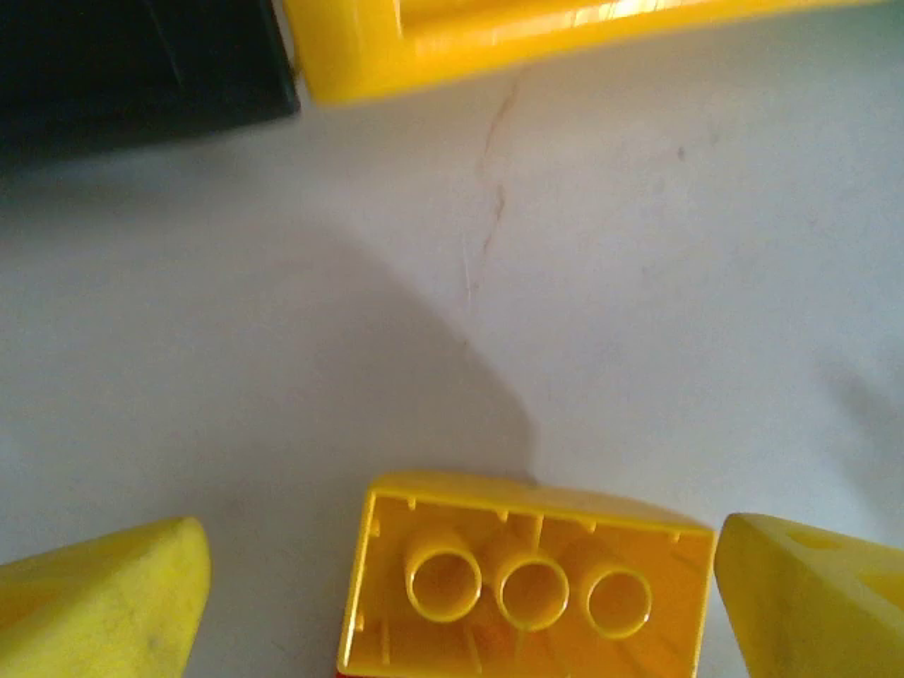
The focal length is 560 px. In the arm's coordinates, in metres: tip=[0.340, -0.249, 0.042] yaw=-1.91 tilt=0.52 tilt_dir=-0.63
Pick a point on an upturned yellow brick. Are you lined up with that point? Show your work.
Upturned yellow brick: at (523, 579)
Spot straight below the gripper: (461, 543)
Offset right in the picture: about 0.010 m
Offset up in the picture: about -0.006 m
Picture right, in the arm's axes = (cos(yaw), sin(yaw)) = (cos(-1.91), sin(-1.91)) = (-0.333, -0.943)
Picture up, in the arm's axes = (-sin(yaw), cos(yaw)) = (0.943, -0.333)
Move = offset right * picture right + offset up * picture up = 0.010 * (-0.333, -0.943) + (-0.006) * (0.943, -0.333) = (-0.009, -0.007) m
Goal = tip + move = (0.340, -0.249) + (-0.009, -0.007) = (0.331, -0.256) m
Length of the move = sqrt((-0.009)^2 + (-0.007)^2) = 0.011 m
Lined up (within 0.02 m)? 0.011 < 0.02, so yes
